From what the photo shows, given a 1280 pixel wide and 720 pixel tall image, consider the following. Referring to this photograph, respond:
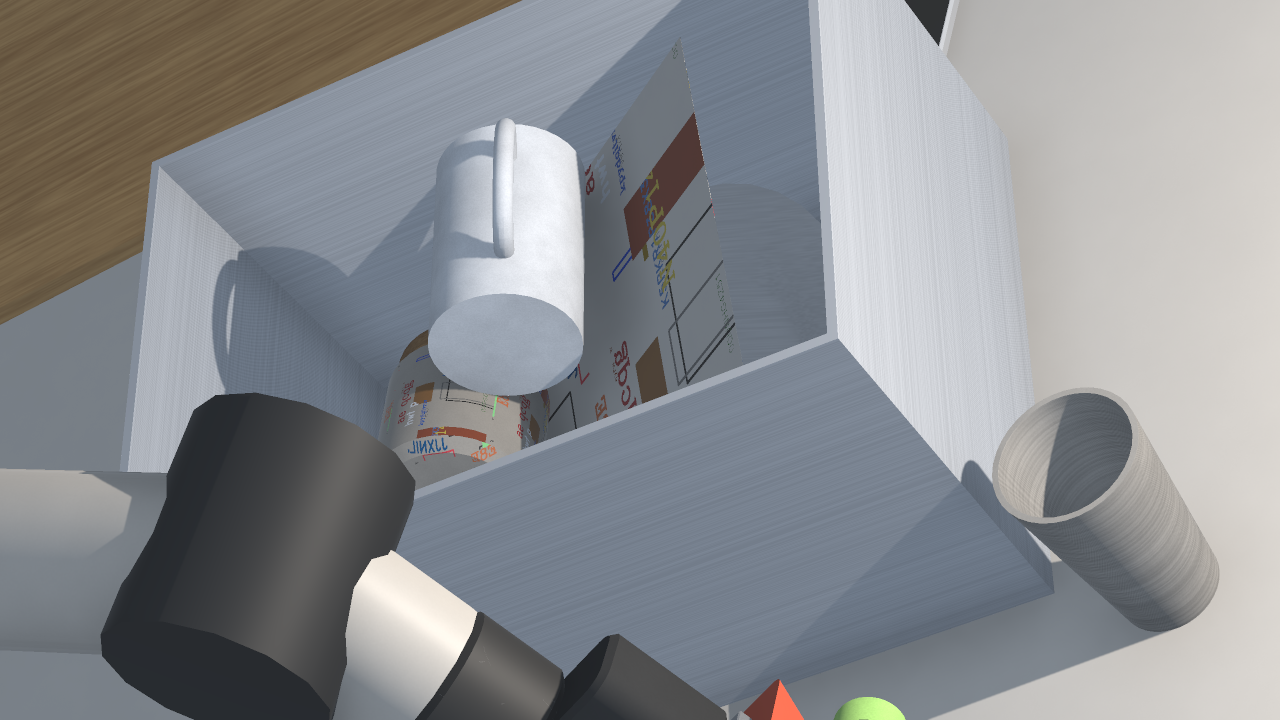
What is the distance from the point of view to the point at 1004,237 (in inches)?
73.54

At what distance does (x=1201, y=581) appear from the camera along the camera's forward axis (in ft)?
5.507

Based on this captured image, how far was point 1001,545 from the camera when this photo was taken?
1712mm

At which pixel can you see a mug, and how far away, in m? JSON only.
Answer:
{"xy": [508, 260], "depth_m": 1.766}

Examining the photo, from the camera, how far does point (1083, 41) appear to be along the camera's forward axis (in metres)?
1.946

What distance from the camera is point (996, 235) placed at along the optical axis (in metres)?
1.857

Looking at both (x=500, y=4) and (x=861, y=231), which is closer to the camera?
(x=861, y=231)

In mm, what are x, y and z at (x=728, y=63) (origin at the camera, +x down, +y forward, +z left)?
(-153, 1881, -46)

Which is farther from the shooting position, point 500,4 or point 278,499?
point 500,4

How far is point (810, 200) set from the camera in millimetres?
1962

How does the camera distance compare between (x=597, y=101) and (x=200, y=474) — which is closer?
(x=200, y=474)

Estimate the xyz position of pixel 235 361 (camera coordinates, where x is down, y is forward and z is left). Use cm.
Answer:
(0.1, 193.7, 21.6)

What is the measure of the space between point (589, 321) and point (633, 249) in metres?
0.056

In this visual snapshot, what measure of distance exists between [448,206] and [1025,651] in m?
0.361

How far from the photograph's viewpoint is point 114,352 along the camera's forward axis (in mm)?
2238

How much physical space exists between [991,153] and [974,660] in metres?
0.297

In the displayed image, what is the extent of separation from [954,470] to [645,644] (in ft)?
0.633

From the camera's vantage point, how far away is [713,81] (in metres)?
1.891
